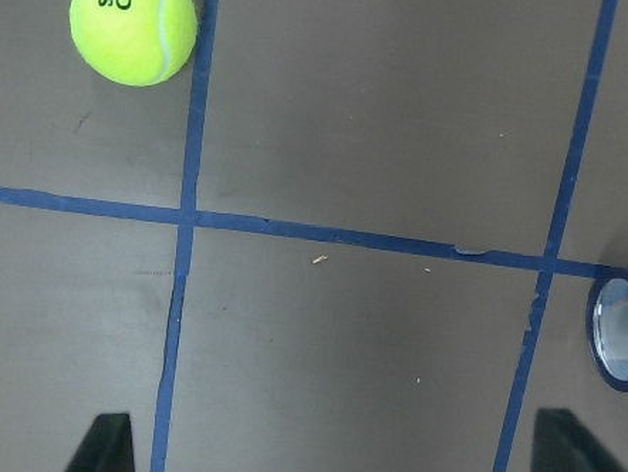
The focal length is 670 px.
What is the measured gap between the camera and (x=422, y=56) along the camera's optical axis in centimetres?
41.4

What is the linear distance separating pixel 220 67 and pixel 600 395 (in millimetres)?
340

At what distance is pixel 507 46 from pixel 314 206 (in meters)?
0.15

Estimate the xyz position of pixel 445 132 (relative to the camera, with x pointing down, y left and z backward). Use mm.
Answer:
(-64, -82, -424)

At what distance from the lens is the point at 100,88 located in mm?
402

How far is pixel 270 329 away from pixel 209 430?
0.08m

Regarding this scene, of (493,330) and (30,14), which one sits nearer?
(30,14)

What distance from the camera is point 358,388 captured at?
1.483 ft

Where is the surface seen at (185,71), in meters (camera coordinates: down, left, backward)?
(-0.099, 0.078, -0.404)

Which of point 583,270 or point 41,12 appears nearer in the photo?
point 41,12

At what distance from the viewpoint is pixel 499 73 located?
1.379 ft

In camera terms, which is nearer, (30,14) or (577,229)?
(30,14)

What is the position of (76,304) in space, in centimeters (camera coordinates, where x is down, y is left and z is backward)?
(4.5, 15.5, -42.5)

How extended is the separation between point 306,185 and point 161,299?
0.12 metres

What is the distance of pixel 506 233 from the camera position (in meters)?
0.44

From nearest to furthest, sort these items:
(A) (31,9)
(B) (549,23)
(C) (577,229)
(A) (31,9) < (B) (549,23) < (C) (577,229)

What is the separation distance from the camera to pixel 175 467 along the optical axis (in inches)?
17.78

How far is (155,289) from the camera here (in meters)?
0.43

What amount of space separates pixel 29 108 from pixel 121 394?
0.634 ft

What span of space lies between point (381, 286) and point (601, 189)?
0.15 meters

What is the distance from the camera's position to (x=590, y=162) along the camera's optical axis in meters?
0.44

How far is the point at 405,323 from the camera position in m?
0.45

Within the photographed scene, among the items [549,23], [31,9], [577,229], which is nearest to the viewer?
[31,9]
